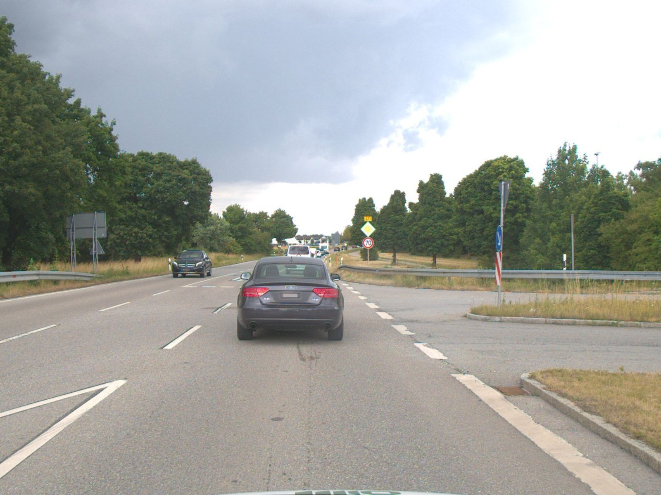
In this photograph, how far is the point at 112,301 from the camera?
1970 cm

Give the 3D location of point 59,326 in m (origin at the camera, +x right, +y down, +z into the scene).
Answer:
(-5.39, 1.50, 13.14)

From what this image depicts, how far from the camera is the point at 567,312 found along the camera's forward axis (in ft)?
49.2

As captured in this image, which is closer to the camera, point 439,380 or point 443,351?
point 439,380

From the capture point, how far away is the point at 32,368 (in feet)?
27.9

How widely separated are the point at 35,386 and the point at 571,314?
11.5m

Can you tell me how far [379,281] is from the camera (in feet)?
102

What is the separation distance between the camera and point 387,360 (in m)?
9.35

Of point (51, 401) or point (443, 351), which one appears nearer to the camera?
point (51, 401)

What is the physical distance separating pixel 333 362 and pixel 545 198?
4188 cm

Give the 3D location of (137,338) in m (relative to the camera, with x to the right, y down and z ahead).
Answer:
(-3.35, 1.51, 11.49)

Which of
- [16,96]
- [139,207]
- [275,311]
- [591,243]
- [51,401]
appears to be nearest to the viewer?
[51,401]

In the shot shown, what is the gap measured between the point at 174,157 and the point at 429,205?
28.7 m

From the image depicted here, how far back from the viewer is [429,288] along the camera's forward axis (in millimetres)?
27341

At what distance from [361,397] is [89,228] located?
1230 inches

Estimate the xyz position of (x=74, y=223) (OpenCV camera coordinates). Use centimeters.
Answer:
(-1358, -123, 3513)

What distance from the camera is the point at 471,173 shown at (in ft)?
190

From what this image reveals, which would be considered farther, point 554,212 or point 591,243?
point 554,212

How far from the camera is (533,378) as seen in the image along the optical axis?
25.2ft

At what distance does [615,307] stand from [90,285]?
20.8 m

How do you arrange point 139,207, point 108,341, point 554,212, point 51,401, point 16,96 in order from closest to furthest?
point 51,401
point 108,341
point 16,96
point 554,212
point 139,207

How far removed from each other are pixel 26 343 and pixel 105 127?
3293cm

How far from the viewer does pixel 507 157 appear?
187 ft
